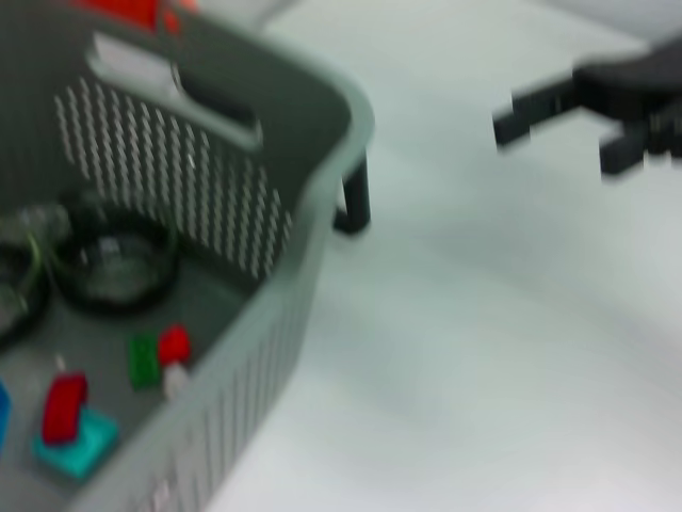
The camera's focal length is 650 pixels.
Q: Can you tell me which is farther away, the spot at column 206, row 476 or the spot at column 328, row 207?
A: the spot at column 206, row 476
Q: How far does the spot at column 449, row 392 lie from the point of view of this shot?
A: 406 mm
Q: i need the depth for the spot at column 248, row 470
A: 357 mm
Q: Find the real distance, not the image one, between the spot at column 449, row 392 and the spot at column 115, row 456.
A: 198 mm
